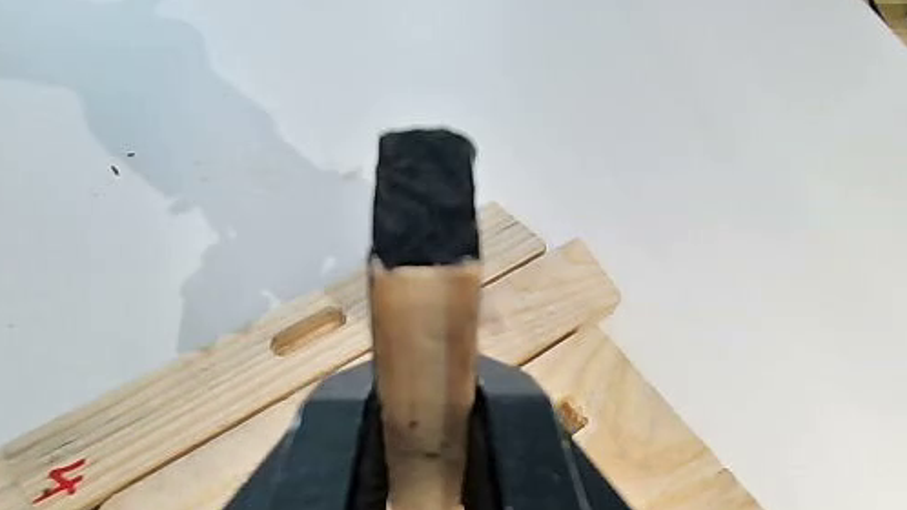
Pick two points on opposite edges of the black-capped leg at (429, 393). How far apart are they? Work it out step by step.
Real size ≈ 1.3 cm
Edges: (377, 393), (474, 393)
Size in pixels = 474 - 377 = 97 px
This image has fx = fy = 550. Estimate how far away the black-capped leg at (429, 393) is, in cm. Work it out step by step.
Distance from the camera = focal length * real size / size in pixels = 550 * 1.3 / 97 = 7.4 cm
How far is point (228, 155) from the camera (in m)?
0.280
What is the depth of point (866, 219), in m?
0.296
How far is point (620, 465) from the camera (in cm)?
19.5
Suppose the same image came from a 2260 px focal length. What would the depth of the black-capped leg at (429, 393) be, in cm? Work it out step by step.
Distance from the camera = focal length * real size / size in pixels = 2260 * 1.3 / 97 = 30.3 cm
